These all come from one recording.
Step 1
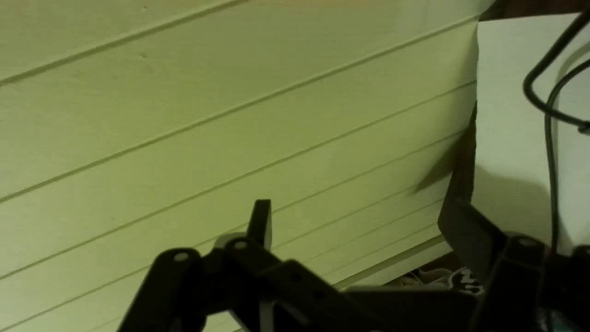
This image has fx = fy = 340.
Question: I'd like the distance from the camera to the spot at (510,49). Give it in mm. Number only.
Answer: 307

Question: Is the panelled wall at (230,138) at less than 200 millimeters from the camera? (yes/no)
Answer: no

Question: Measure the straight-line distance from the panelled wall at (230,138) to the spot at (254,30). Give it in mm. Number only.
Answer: 102

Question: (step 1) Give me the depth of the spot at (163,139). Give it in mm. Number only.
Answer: 288

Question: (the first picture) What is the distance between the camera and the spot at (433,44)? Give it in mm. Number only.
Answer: 334

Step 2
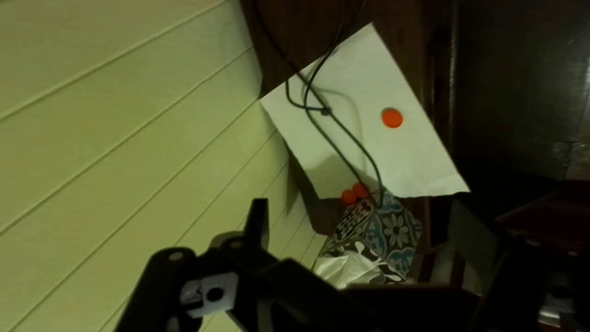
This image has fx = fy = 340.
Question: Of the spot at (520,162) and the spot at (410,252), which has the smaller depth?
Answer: spot at (410,252)

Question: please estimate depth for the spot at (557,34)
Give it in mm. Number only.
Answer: 578

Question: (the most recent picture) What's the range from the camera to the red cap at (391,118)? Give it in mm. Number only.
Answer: 538

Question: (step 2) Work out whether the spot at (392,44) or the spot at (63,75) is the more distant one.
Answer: spot at (392,44)

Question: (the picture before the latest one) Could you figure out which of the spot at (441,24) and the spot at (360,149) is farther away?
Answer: spot at (360,149)

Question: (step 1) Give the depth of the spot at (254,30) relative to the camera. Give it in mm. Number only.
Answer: 254

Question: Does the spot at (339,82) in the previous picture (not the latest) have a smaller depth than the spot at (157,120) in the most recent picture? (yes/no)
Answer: yes

